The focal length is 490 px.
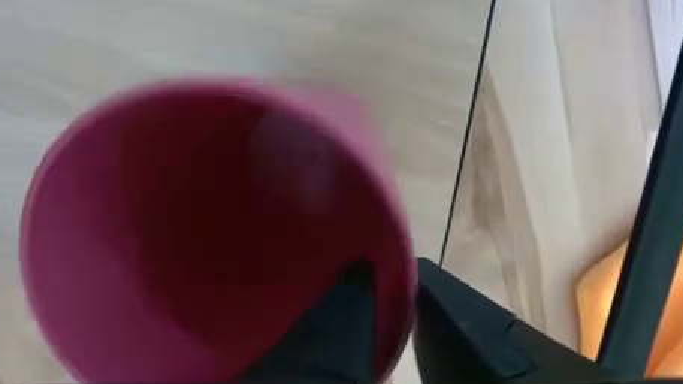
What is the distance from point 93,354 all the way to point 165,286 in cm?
2.6

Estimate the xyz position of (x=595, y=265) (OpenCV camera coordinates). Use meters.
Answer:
(0.157, 0.045, 0.293)

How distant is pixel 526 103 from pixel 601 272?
11.7cm

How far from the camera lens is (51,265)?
0.092m

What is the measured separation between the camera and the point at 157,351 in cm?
10.5

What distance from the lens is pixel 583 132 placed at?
0.275 m

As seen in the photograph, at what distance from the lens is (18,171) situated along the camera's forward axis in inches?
8.79

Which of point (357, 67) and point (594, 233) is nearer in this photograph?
point (357, 67)

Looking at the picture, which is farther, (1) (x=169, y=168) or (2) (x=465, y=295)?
(1) (x=169, y=168)

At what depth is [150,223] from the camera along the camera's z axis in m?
0.119

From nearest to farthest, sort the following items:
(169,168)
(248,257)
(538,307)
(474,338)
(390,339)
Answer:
(474,338) < (390,339) < (169,168) < (248,257) < (538,307)

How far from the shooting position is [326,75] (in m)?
0.224

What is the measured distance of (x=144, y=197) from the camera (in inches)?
4.56

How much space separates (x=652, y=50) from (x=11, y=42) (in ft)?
1.059

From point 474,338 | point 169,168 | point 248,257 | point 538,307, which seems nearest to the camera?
point 474,338

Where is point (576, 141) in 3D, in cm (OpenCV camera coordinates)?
(13.6, -2.9, 27.6)

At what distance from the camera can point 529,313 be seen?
300mm

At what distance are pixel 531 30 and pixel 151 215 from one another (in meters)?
0.227

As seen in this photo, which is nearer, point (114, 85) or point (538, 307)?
point (114, 85)

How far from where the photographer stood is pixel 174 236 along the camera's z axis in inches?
4.99

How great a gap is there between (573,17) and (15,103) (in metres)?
0.280

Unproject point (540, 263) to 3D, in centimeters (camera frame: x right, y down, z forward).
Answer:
(12.1, 4.4, 29.1)

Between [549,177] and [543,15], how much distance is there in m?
0.090
